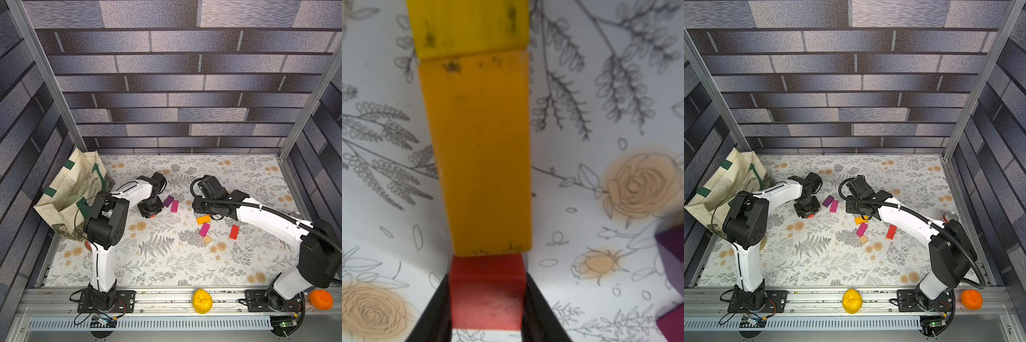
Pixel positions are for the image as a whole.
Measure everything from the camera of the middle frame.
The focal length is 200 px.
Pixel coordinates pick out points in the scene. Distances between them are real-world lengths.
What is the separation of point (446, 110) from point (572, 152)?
0.05m

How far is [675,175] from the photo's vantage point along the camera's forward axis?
0.09 meters

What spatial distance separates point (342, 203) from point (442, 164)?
5.3 cm

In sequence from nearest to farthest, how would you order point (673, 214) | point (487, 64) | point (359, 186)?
point (487, 64) → point (359, 186) → point (673, 214)

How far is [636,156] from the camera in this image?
0.08 metres

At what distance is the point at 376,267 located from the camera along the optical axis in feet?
0.28

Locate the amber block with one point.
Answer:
(483, 155)

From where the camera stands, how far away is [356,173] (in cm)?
6.8

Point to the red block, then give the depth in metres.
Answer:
(485, 300), 0.079 metres

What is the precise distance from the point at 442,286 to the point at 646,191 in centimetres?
9.0

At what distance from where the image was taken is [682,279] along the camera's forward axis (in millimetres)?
90

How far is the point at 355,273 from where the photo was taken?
8.4cm

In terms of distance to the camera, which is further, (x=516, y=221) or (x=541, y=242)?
(x=541, y=242)

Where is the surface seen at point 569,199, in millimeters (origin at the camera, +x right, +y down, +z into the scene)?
(22, 11, 83)

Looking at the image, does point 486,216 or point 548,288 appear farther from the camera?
point 548,288

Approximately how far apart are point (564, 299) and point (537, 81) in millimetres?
97

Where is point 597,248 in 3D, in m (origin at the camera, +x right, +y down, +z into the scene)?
(0.037, 0.032, 0.094)

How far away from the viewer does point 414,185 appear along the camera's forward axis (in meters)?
0.07

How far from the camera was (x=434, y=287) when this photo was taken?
0.09 metres
